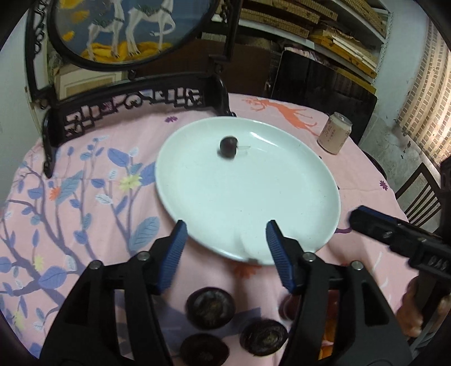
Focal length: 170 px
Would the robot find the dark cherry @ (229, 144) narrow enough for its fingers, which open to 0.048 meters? yes
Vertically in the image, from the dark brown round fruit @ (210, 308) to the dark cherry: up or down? up
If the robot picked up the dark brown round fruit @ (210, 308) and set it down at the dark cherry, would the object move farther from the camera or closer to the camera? farther
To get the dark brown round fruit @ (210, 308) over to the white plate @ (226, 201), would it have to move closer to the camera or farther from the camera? farther
